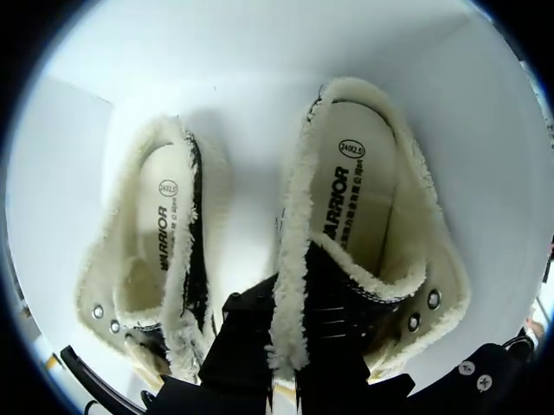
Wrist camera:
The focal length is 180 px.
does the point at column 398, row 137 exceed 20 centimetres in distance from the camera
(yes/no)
no

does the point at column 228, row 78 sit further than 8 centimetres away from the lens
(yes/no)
yes

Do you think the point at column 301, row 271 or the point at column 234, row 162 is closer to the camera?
the point at column 301, row 271

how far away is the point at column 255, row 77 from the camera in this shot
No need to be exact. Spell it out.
twelve centimetres

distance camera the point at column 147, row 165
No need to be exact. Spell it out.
eleven centimetres

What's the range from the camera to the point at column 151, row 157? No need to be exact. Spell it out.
eleven centimetres

